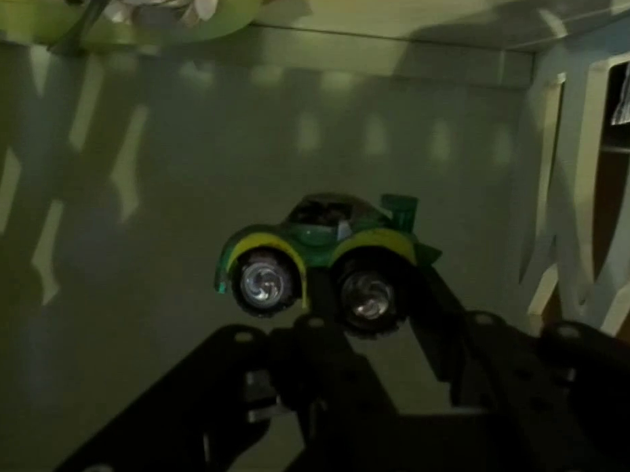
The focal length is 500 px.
> Given point (x=101, y=291) and the green toy car near (x=314, y=238), return the one closer to the camera.
green toy car near (x=314, y=238)
> what's the real distance the green toy car near (x=314, y=238) to point (x=390, y=120)
I need it in meters.
0.179
> which one is more distant point (x=266, y=262) or point (x=85, y=183)
point (x=85, y=183)
> How far away from the viewer does point (x=120, y=24) sit, in meters?
0.257
> Quick one: point (x=398, y=397) or point (x=567, y=314), which is farther out from the camera?
point (x=398, y=397)
